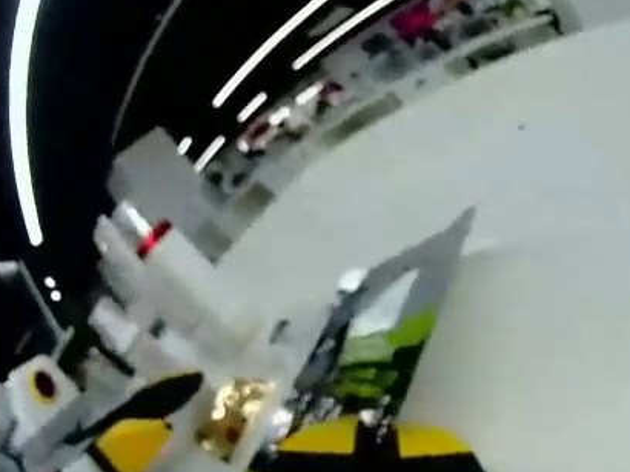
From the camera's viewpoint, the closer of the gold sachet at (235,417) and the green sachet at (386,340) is the green sachet.
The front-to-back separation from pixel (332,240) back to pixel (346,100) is 451.1 centimetres.
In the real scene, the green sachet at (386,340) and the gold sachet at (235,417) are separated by 13.7 centimetres, point to point.
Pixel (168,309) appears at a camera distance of 31.8 centimetres.
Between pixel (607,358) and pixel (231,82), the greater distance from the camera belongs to pixel (231,82).
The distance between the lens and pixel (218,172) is 498.3 centimetres.
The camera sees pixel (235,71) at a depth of 441.7 centimetres.
